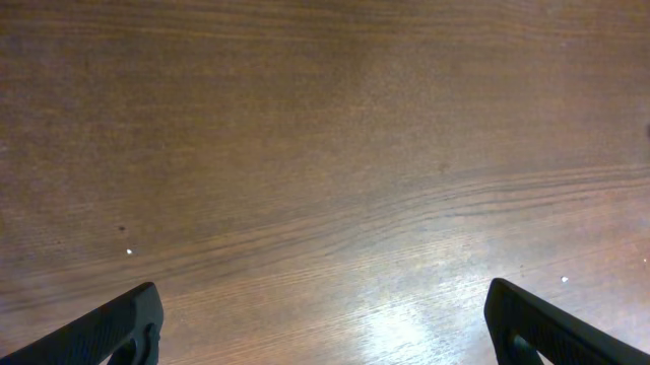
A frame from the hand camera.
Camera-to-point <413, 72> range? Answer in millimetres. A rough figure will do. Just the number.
285
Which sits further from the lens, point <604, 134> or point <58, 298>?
point <604, 134>
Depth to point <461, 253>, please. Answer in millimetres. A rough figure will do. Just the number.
320
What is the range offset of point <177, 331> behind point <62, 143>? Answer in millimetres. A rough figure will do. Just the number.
33
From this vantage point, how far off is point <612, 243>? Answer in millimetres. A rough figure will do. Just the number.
400
